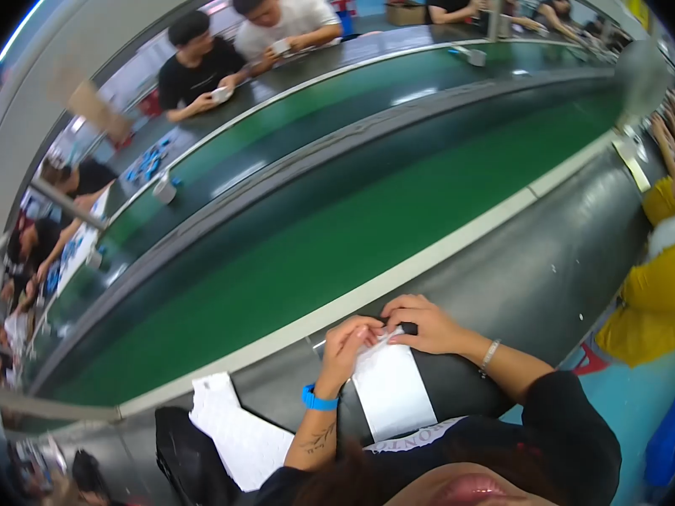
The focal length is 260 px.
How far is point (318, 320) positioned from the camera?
0.43 metres

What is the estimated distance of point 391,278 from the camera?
1.420ft

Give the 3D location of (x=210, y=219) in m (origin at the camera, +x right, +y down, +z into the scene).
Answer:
(-0.310, -0.084, 0.577)

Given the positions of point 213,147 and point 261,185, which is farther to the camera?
point 213,147

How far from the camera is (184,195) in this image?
69.9 centimetres

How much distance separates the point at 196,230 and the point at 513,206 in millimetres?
717

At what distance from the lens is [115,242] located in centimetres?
76.5

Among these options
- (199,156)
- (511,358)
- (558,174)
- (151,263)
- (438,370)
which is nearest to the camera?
(511,358)

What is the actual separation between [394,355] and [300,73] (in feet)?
4.16

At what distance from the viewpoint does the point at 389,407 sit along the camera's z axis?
0.35m

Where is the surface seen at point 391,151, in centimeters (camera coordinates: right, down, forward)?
(11.6, -22.3, 53.1)

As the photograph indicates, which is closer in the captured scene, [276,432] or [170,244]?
[276,432]

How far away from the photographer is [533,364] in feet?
0.95

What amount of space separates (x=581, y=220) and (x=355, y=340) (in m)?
0.55

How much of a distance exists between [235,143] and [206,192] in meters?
0.18

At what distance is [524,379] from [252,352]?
46.4cm

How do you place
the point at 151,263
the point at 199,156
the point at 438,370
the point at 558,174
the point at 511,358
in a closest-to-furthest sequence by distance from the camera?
the point at 511,358 → the point at 438,370 → the point at 558,174 → the point at 151,263 → the point at 199,156

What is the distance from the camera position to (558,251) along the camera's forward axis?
378 mm

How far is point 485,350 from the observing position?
322mm

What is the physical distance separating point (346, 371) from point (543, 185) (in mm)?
556

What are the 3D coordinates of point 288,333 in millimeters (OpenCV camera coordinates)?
(-87, 140, 434)

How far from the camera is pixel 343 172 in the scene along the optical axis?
0.53 meters
